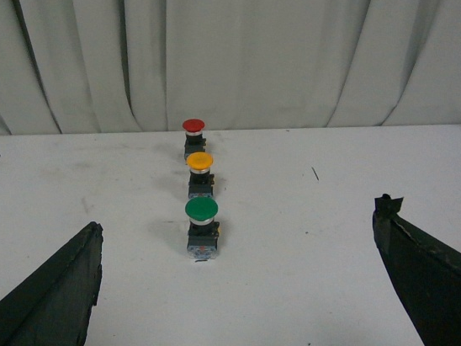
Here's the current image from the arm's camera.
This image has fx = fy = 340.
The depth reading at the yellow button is 47.3 cm.
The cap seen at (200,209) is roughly 3.7 cm across.
